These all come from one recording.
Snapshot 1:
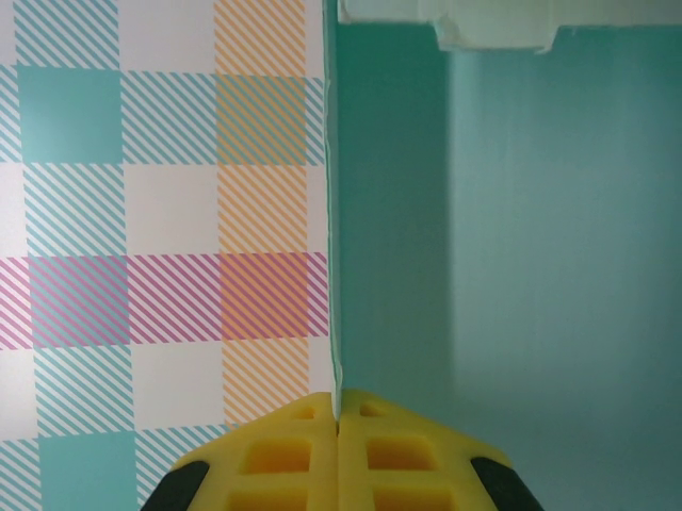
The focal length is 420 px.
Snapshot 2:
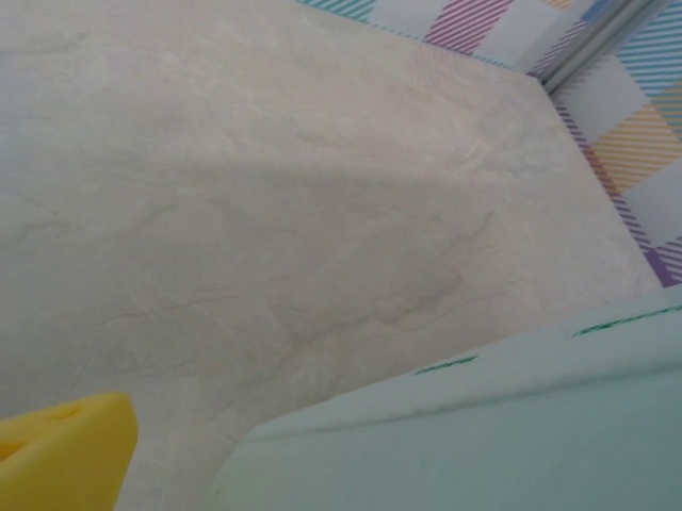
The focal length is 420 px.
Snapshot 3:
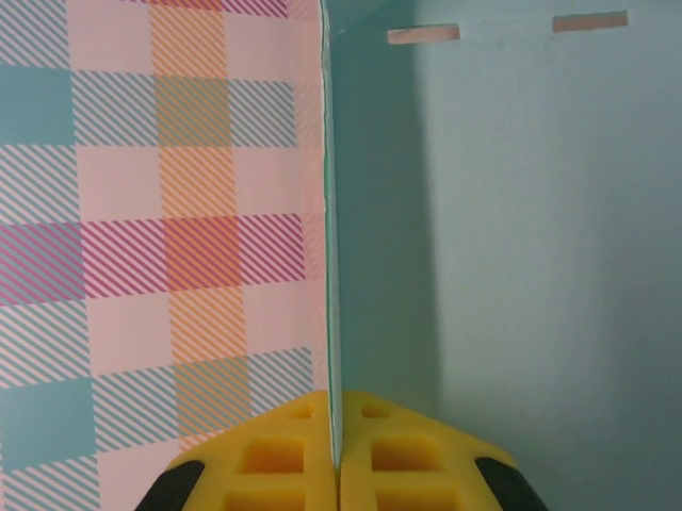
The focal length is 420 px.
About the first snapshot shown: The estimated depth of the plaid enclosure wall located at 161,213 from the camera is 406 mm.
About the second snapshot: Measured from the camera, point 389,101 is 403 mm away.
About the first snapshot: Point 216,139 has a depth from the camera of 409 mm.
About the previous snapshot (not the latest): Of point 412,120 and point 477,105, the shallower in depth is point 412,120.
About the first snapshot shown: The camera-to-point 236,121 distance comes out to 410 mm.
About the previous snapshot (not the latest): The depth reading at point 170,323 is 214 mm.
